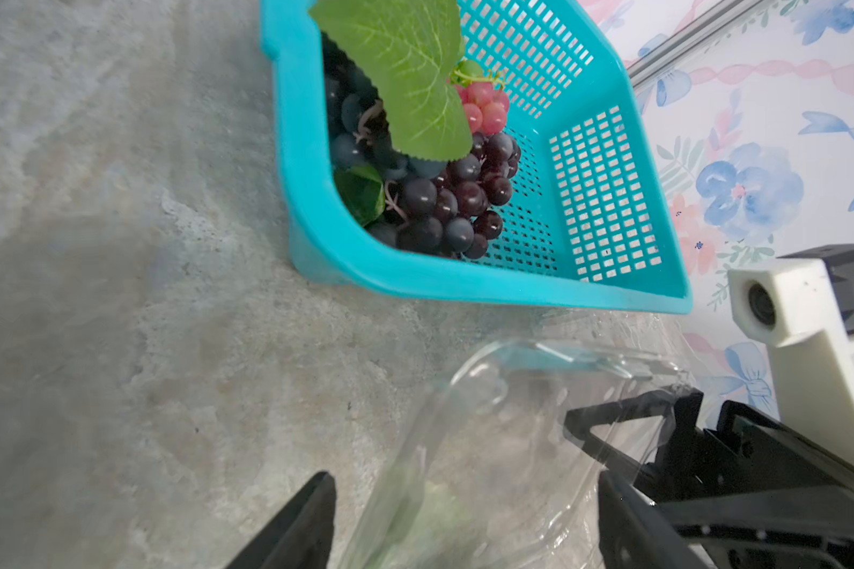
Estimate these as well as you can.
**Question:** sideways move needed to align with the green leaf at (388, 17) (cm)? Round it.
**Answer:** 3 cm left

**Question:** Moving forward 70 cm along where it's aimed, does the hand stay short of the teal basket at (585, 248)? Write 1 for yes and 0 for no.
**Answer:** 0

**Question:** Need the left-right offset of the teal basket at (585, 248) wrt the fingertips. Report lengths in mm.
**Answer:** 122 mm right

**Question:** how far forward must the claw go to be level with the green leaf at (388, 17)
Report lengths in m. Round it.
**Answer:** 0.08 m

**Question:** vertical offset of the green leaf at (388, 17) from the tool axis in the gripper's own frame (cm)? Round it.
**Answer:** 11 cm up

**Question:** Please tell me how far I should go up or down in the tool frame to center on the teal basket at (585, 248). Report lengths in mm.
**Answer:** 54 mm down

